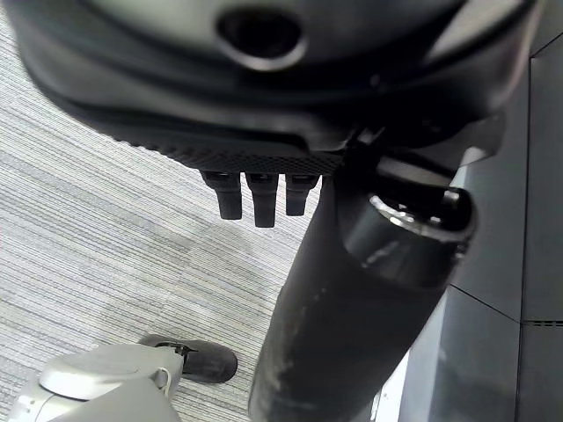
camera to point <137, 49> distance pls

1.7 inches

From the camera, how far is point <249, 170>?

3.3 inches

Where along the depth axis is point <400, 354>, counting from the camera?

2.4 inches

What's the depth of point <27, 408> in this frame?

7.1 inches

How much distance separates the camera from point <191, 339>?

21.4 inches

